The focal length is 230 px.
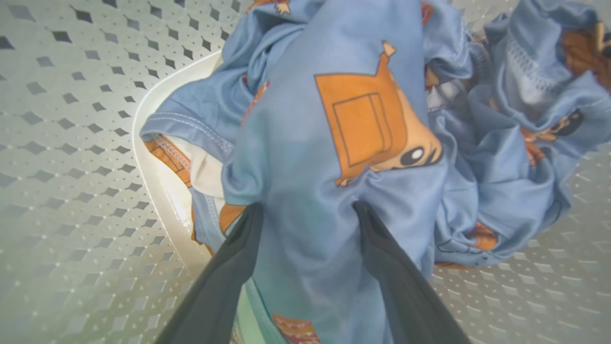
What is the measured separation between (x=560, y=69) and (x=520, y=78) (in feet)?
0.069

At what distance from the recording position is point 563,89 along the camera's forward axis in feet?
0.381

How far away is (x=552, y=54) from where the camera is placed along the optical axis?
0.115 meters

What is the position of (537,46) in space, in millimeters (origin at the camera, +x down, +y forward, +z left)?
(-70, 114, -120)

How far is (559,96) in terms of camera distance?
0.115 meters

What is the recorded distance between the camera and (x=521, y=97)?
126 millimetres

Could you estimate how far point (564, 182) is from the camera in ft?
0.448

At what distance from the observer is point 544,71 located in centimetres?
11.9

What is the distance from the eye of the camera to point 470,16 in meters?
0.179

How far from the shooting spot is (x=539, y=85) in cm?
12.1

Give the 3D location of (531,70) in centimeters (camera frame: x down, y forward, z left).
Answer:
(-5.9, 11.9, -12.1)
